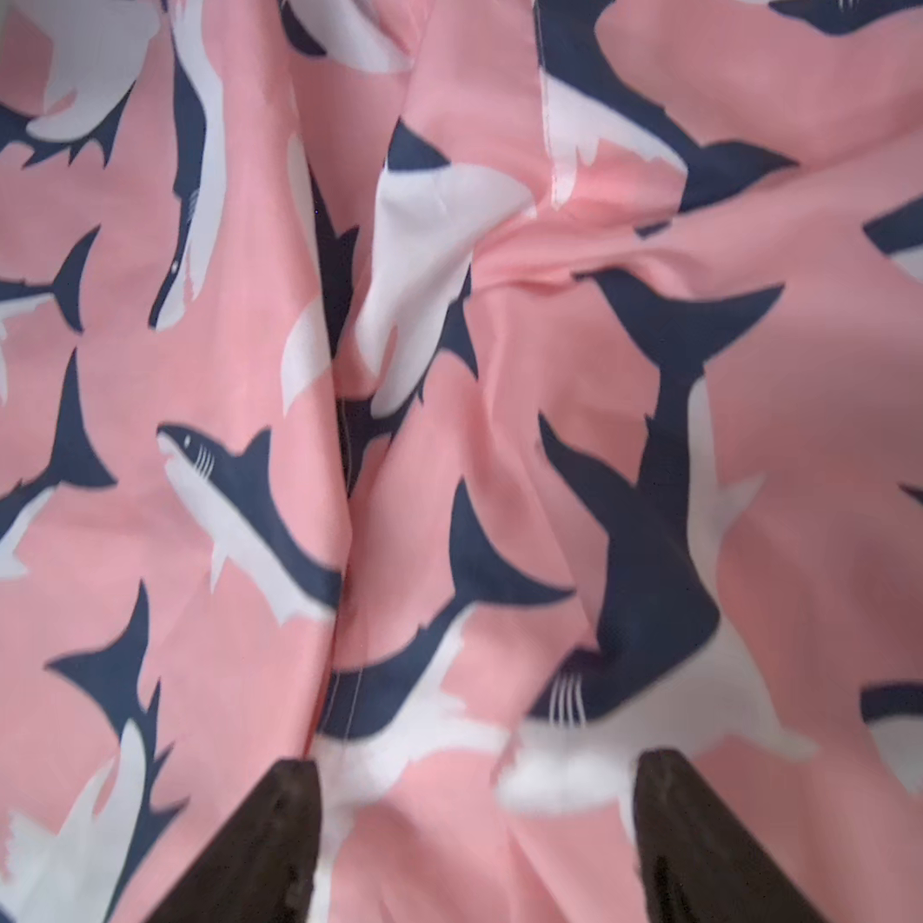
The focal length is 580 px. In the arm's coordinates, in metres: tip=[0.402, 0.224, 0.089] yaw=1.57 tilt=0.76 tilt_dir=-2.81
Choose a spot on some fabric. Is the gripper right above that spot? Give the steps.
Fabric: pixel (467, 376)
Going straight down, the gripper lands at: (546, 733)
Offset right in the image: about -0.021 m
Offset up in the image: about 0.096 m
Image right, in the arm's axes = (cos(yaw), sin(yaw)) = (cos(1.57), sin(1.57)) = (0.001, 1.000)
Image up, in the arm's axes = (-sin(yaw), cos(yaw)) = (-1.000, 0.001)
Move = offset right * image right + offset up * image up = -0.021 * (0.001, 1.000) + 0.096 * (-1.000, 0.001) = (-0.096, -0.021) m
Goal = tip + move = (0.402, 0.224) + (-0.096, -0.021) = (0.306, 0.203) m
Length of the move = sqrt((-0.096)^2 + (-0.021)^2) = 0.098 m
Lined up (within 0.02 m)? 0.098 >= 0.02, so no
